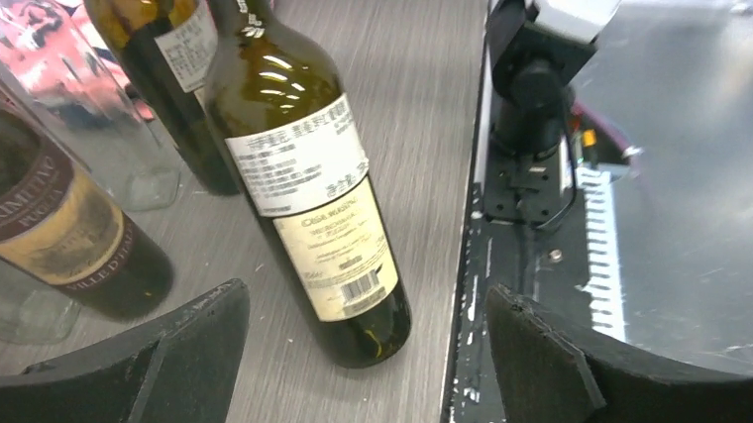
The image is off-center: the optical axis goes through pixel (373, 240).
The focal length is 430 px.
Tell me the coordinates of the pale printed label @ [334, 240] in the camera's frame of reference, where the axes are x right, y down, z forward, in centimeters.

[-2.1, 0.0, 23.5]

